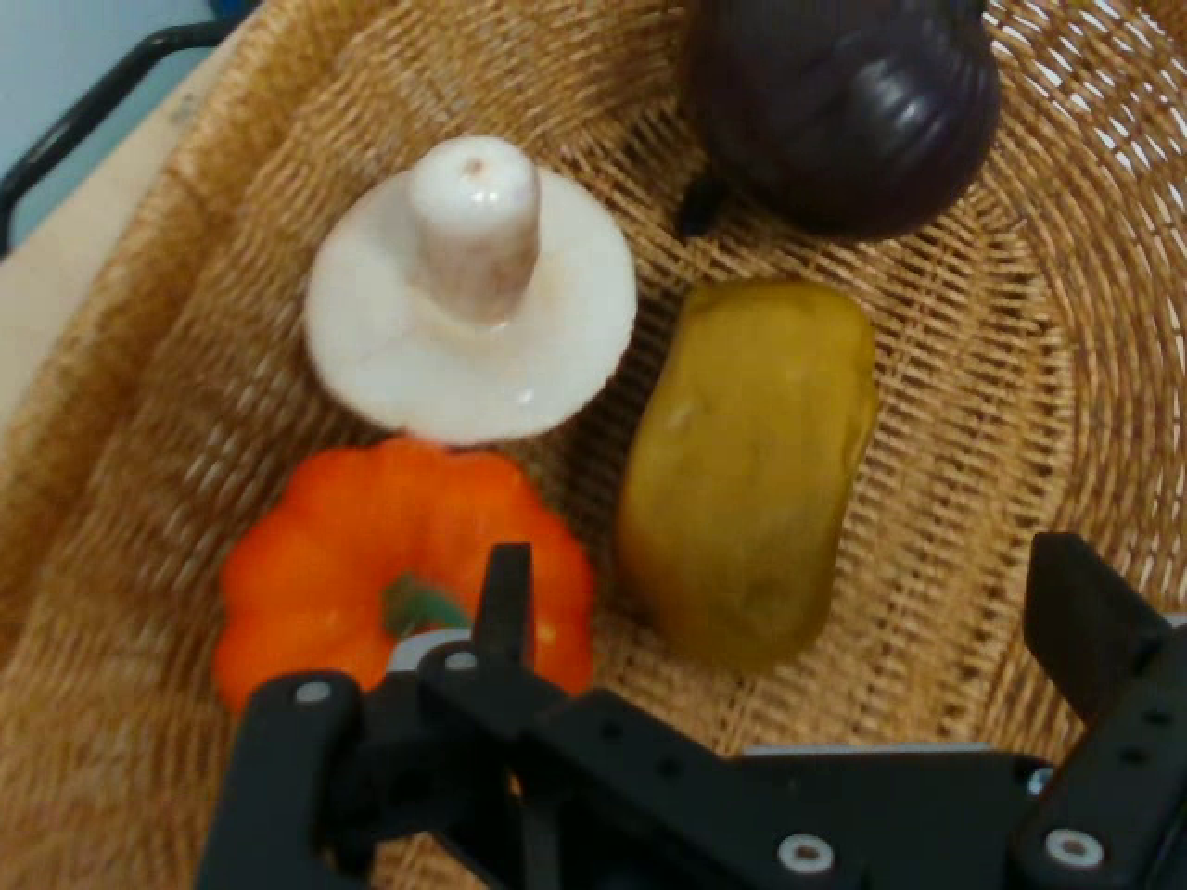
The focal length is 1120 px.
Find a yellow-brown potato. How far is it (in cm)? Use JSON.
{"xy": [753, 464], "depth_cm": 24.4}
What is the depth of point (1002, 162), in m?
0.315
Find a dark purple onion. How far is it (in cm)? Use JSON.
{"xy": [842, 102], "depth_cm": 24.3}
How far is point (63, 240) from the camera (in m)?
0.310
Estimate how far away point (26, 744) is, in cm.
24.8
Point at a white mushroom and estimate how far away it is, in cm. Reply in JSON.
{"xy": [475, 299], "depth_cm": 24.9}
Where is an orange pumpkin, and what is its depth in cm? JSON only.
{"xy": [399, 583], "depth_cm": 22.8}
